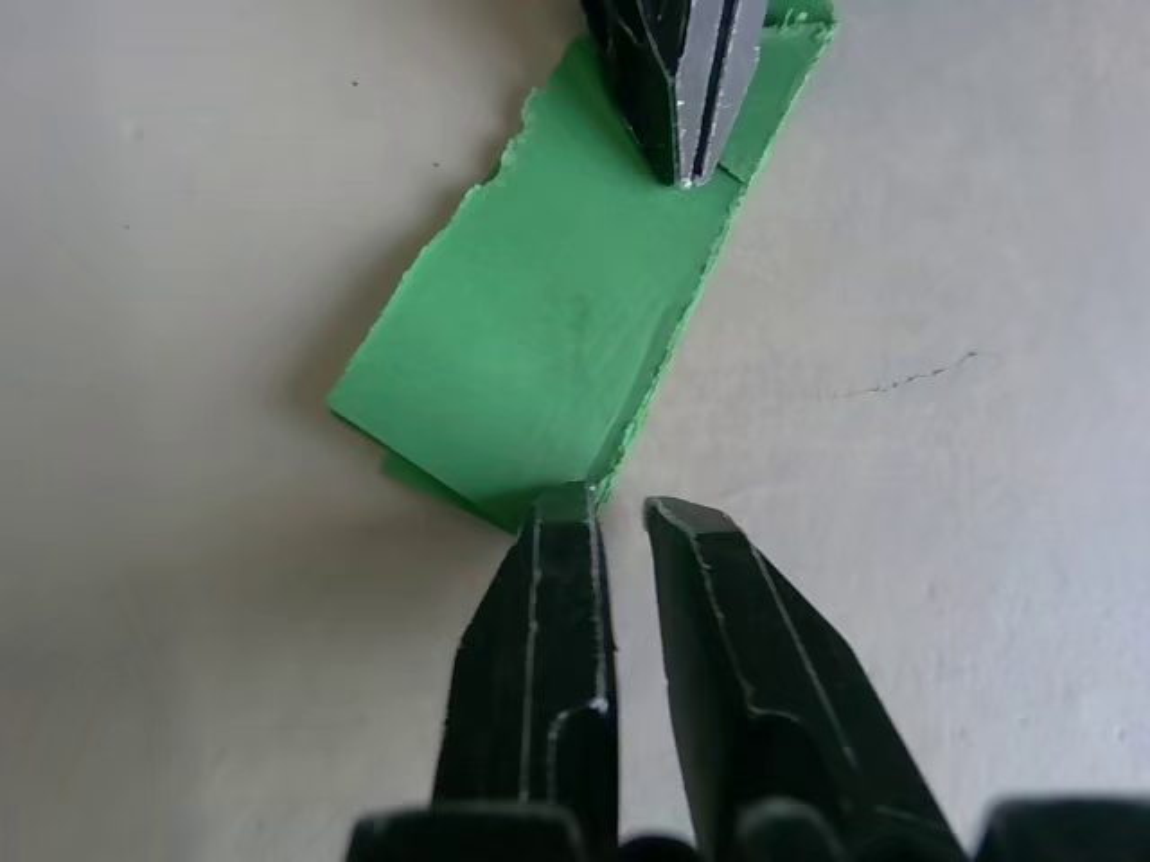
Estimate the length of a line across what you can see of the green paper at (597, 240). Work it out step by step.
Actual size ≈ 3.9 cm
Endpoints: (482, 185), (699, 290)
Size in pixels = √((699 - 482)² + (290 - 185)²) = 241 px
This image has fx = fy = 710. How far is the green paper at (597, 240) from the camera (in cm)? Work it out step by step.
Distance = focal length · actual size / size in pixels = 710 · 3.9 / 241 = 11.5 cm
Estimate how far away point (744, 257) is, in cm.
12.2
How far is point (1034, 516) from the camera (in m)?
0.129
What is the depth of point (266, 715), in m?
0.093
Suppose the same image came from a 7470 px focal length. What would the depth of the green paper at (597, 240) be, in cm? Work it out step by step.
Distance = focal length · actual size / size in pixels = 7470 · 3.9 / 241 = 120.9 cm
